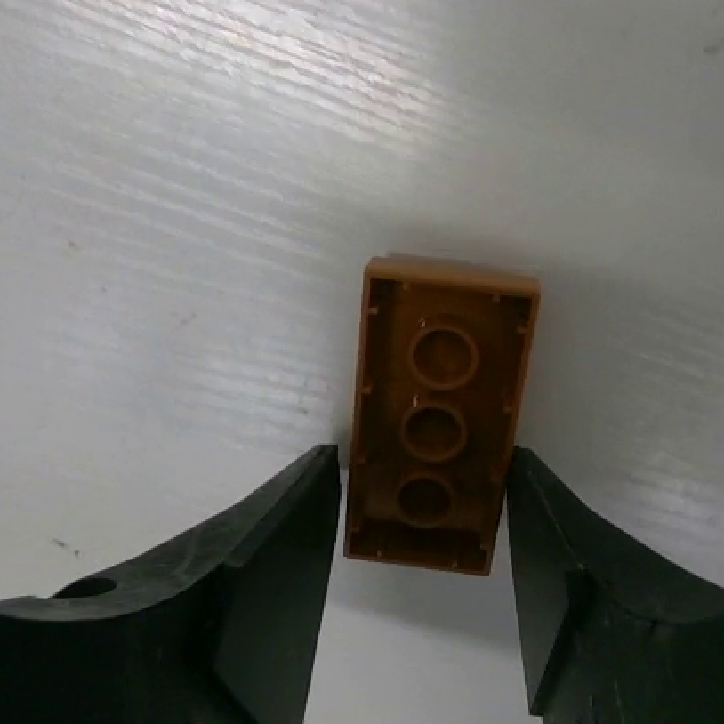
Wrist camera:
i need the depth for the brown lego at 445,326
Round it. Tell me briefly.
From where the picture was taken, the brown lego at 445,326 is about 5 in away.
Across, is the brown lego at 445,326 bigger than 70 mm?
Nope.
